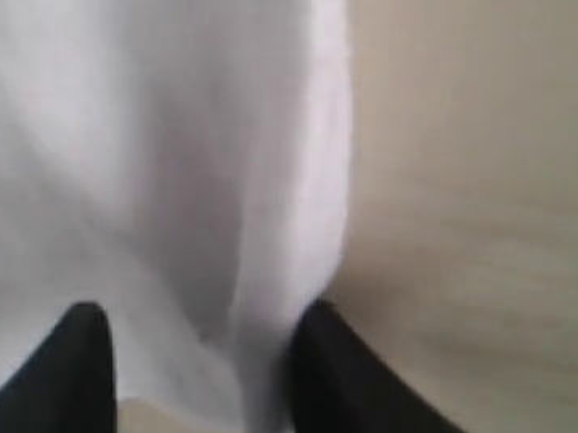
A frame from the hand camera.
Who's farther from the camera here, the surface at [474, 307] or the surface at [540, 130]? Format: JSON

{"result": "surface at [474, 307]"}

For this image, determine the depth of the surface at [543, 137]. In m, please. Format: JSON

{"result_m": 0.078}

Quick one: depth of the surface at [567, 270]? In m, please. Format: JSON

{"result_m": 0.091}

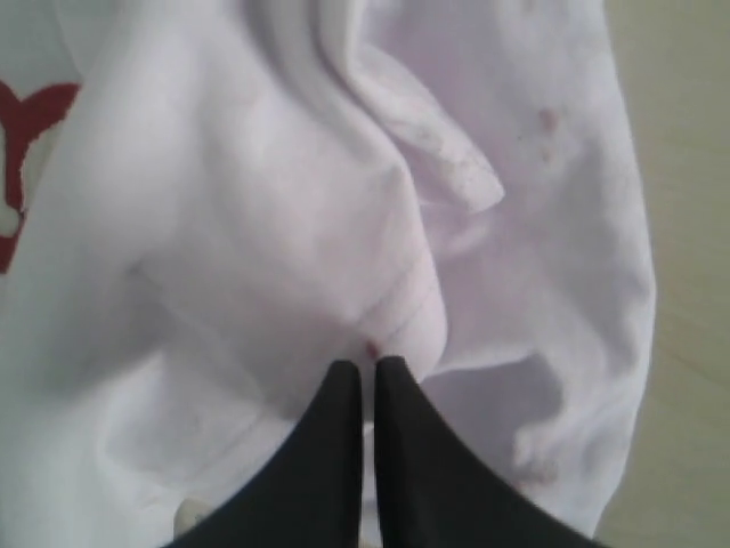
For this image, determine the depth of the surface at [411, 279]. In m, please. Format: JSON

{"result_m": 0.131}

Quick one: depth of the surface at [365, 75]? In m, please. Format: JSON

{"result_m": 0.123}

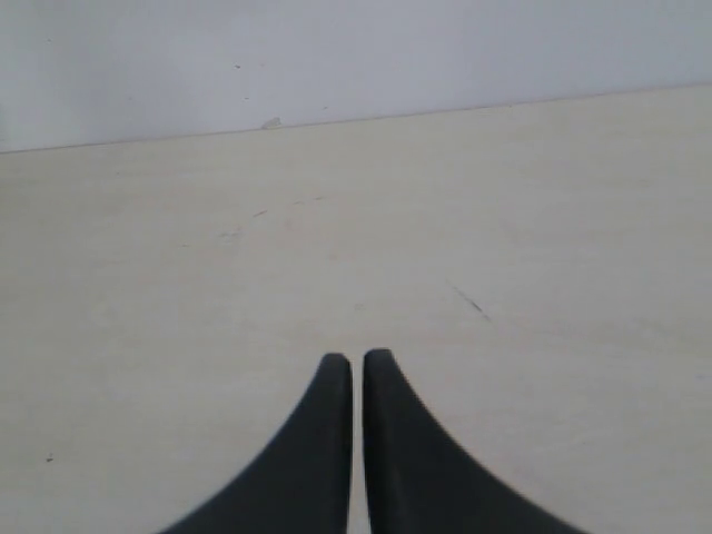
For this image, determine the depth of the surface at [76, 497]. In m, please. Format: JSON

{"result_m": 0.306}

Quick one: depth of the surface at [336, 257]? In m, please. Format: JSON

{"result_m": 0.394}

